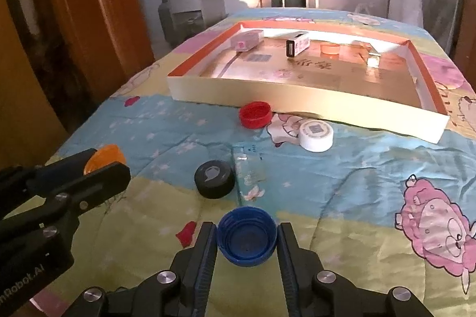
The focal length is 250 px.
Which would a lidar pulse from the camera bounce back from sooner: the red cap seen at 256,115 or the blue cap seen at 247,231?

the blue cap

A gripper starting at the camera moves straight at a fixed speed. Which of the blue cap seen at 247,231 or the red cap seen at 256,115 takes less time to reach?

the blue cap

